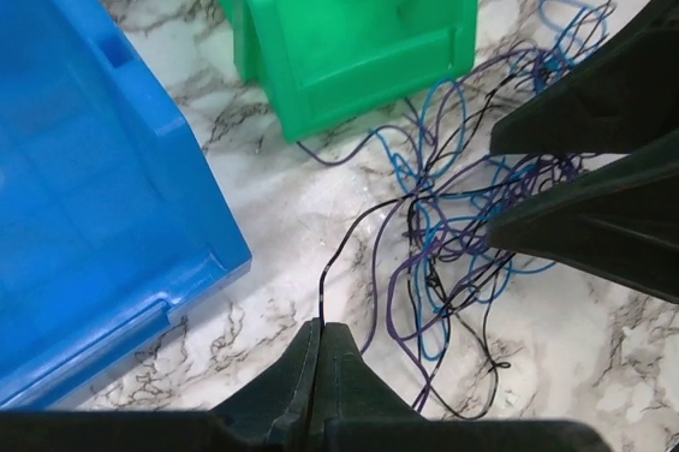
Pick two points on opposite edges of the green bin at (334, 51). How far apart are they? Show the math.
Real size ≈ 13.2 cm
Opposite edges: (234, 61), (472, 61)
Size in the image = 472 − 234 = 238 px
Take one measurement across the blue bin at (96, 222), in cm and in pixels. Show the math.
Real size ≈ 13.7 cm
Opposite edges: (104, 10), (104, 369)
Size in the image = 369 − 10 = 359 px
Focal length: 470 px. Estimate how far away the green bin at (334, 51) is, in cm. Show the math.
Distance = focal length × real size / size in the image = 470 × 13.2 / 238 = 26.1 cm
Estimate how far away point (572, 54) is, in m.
0.33
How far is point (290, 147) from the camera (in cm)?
26.8
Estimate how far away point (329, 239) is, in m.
0.26
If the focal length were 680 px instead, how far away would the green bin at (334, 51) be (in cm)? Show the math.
Distance = focal length × real size / size in the image = 680 × 13.2 / 238 = 37.7 cm
